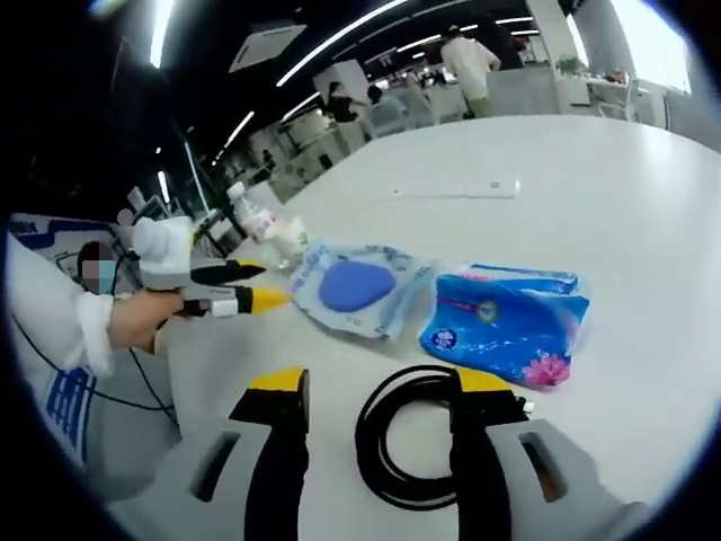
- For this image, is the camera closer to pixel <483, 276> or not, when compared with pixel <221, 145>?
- yes
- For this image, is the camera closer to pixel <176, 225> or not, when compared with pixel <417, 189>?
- yes
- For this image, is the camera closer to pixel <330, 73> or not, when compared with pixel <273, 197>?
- no
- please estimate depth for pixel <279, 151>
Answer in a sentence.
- The distance from the camera to pixel <279, 151> is 4.33 m.
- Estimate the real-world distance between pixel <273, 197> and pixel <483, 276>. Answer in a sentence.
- A straight line from pixel <273, 197> to pixel <483, 276> would be 2.27 m long.
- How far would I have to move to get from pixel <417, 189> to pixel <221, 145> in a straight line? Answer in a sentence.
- Pixel <417, 189> and pixel <221, 145> are 5.34 m apart.
